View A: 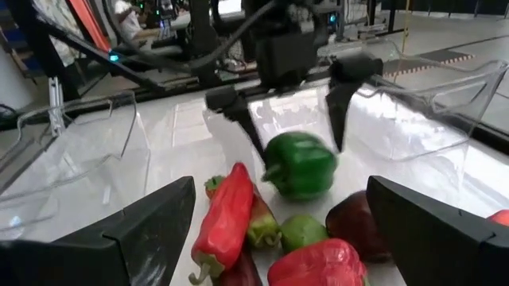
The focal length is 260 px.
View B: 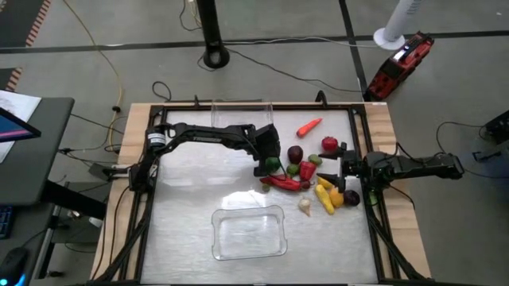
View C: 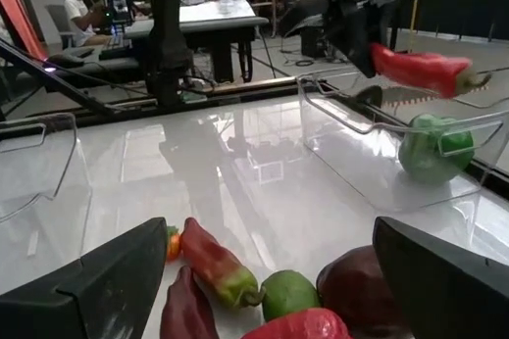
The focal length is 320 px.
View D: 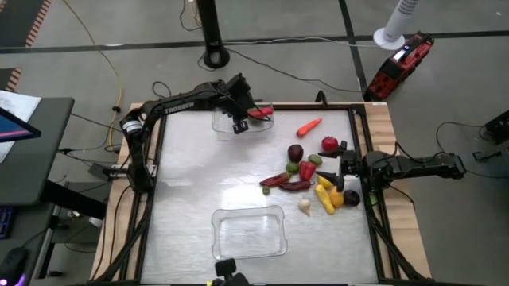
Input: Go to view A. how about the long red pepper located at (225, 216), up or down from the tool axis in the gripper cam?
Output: Down.
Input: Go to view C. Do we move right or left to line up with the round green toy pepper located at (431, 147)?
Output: Right.
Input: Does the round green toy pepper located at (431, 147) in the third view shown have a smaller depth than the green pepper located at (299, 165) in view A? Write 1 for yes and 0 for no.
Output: 0
